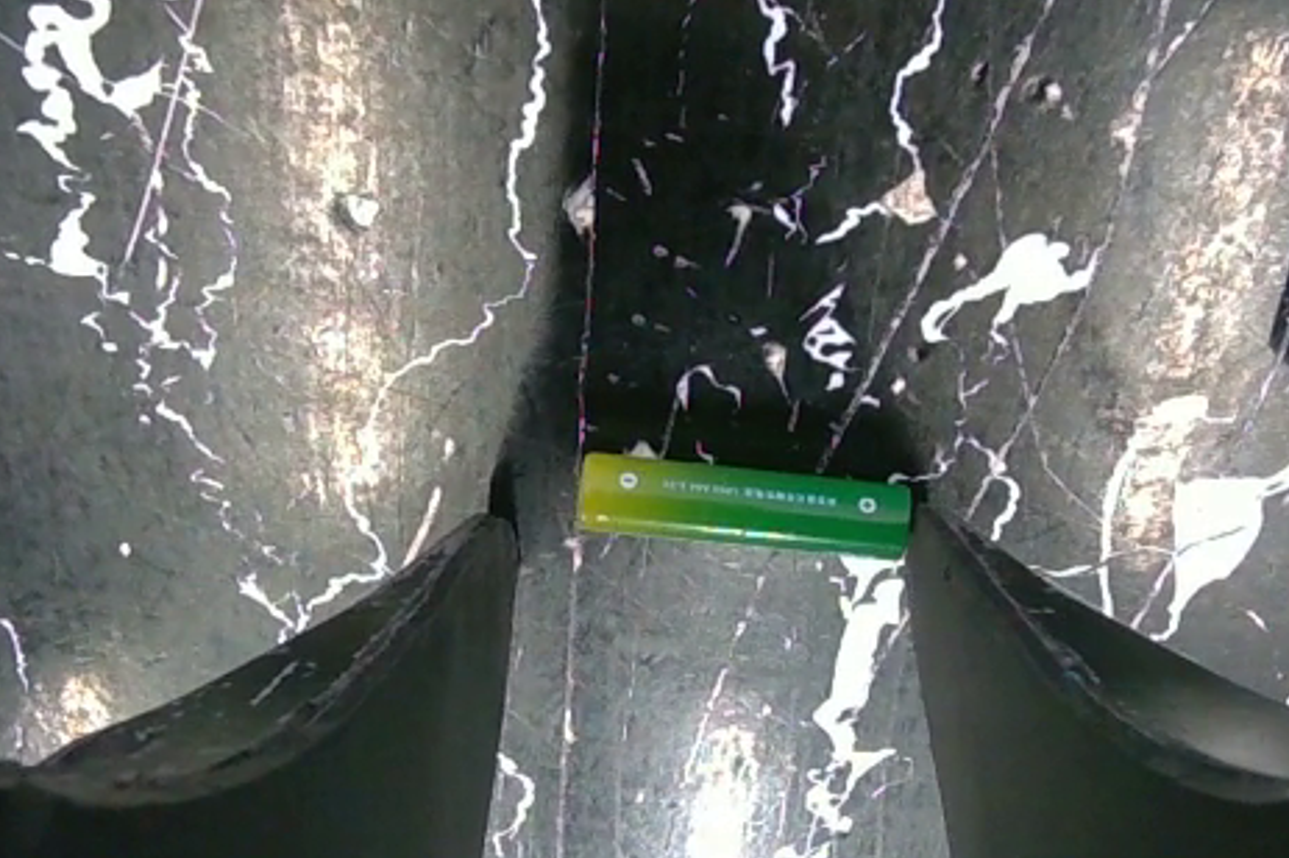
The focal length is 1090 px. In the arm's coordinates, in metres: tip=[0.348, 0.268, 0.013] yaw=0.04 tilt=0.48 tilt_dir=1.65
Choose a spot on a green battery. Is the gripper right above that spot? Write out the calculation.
Green battery: at (636, 497)
Spot straight below the gripper: (716, 541)
Error right in the picture ≈ -0.011 m
Error up in the picture ≈ 0.009 m
Picture right, in the arm's axes = (cos(yaw), sin(yaw)) = (cos(0.04), sin(0.04)) = (0.999, 0.040)
Picture up, in the arm's axes = (-sin(yaw), cos(yaw)) = (-0.040, 0.999)
Move = error right × picture right + error up × picture up = -0.011 × (0.999, 0.040) + 0.009 × (-0.040, 0.999) = (-0.011, 0.009) m
Target = tip + move = (0.348, 0.268) + (-0.011, 0.009) = (0.337, 0.277) m
Distance to move = √((-0.011)² + 0.009²) = 0.014 m
Lined up (within 0.02 m)? 0.014 < 0.02, so yes
